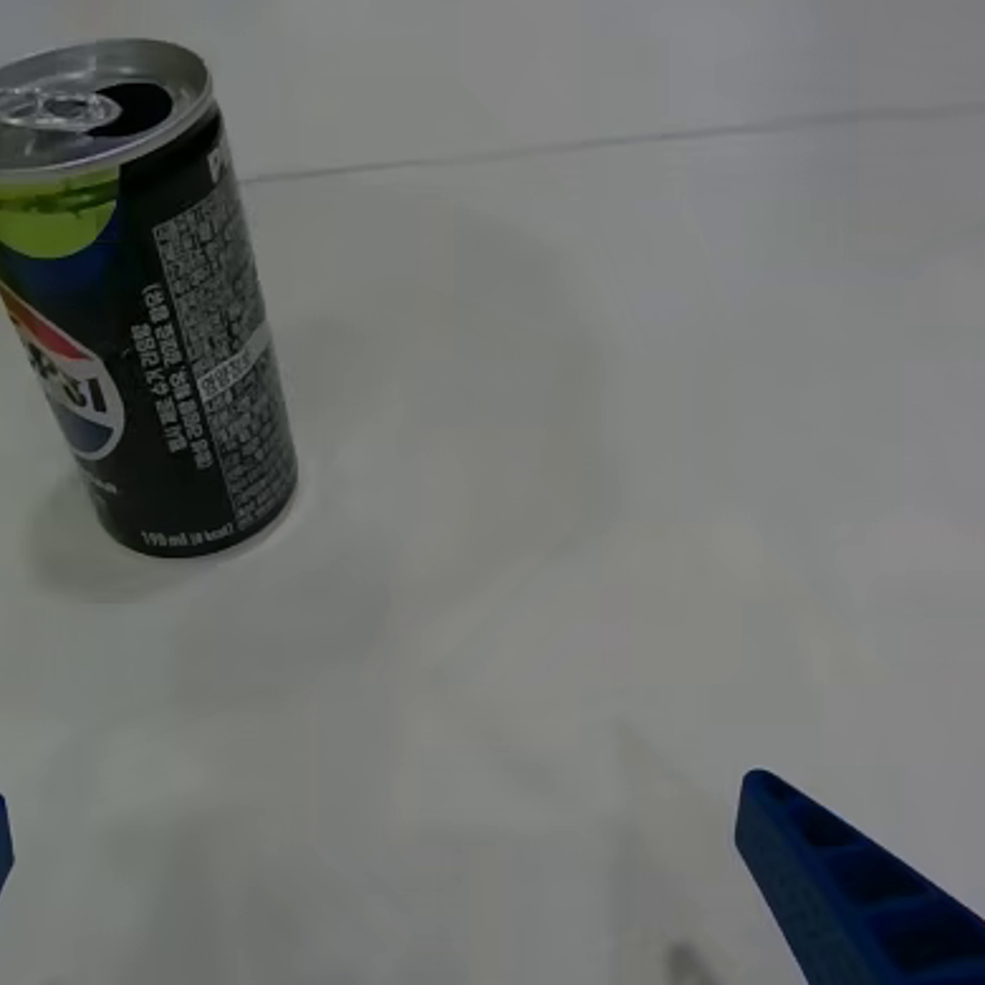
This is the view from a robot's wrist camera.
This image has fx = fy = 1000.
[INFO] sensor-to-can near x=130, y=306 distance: 18.5 centimeters
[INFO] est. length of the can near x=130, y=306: 11.1 centimeters
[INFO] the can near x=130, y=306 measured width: 4.9 centimeters
